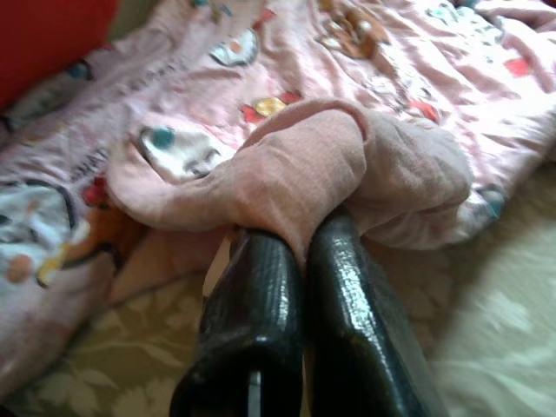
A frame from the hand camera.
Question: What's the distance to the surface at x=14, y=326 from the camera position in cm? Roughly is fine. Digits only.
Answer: 34

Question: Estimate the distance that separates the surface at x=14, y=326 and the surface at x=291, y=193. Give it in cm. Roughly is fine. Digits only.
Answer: 39

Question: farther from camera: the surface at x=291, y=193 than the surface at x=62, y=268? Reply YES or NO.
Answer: NO.

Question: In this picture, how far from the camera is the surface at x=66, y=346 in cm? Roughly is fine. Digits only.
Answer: 36

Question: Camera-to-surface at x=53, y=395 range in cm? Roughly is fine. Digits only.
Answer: 36

